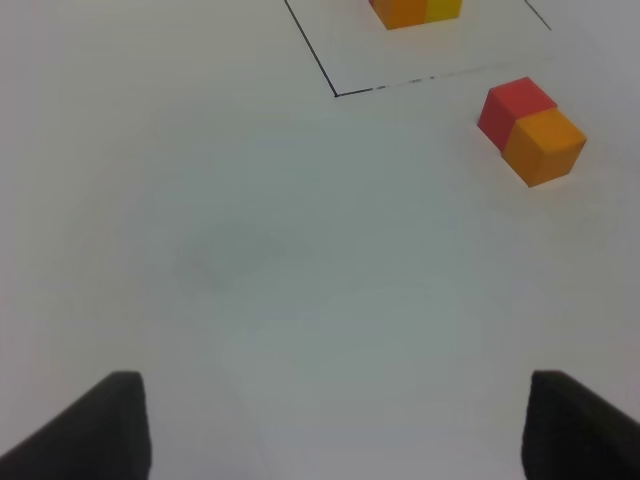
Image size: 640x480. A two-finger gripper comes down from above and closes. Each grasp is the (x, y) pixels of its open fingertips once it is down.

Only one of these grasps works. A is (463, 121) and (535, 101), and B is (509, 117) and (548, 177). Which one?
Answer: A

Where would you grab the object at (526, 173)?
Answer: [[509, 179], [590, 165]]

